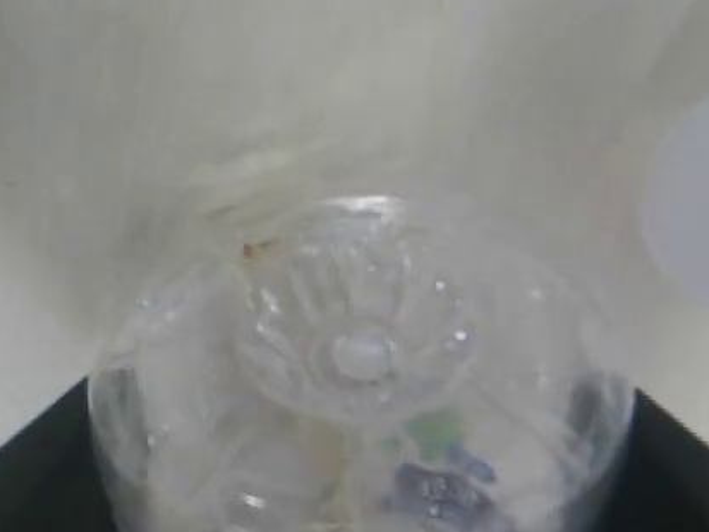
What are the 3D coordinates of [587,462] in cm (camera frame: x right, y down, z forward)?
(2.6, 2.2, 9.7)

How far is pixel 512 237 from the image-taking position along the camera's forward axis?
0.534ft

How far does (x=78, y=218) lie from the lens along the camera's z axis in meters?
0.116

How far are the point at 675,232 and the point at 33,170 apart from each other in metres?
0.102

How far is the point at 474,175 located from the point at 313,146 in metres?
0.034

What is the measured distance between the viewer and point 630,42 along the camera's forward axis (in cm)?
15.0

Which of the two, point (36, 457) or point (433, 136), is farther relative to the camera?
point (433, 136)

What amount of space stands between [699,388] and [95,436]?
0.609 feet

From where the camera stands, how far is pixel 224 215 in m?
0.127

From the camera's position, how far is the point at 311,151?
129mm

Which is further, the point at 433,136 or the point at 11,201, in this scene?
the point at 433,136

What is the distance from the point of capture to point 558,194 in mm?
163

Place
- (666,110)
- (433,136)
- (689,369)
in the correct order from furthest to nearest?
1. (689,369)
2. (666,110)
3. (433,136)

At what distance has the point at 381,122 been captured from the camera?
132 millimetres

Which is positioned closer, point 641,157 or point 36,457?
point 36,457

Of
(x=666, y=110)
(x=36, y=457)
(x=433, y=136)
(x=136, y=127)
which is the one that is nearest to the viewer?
(x=36, y=457)

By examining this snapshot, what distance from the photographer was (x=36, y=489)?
0.085 metres

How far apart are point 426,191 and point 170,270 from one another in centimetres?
4.6

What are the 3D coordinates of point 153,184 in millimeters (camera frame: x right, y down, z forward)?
(-28, -11, 118)

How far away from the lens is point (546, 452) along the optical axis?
110 millimetres

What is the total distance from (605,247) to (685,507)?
0.101m

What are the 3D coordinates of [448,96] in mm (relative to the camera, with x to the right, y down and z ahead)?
(15, -28, 136)

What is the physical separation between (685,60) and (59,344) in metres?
0.122
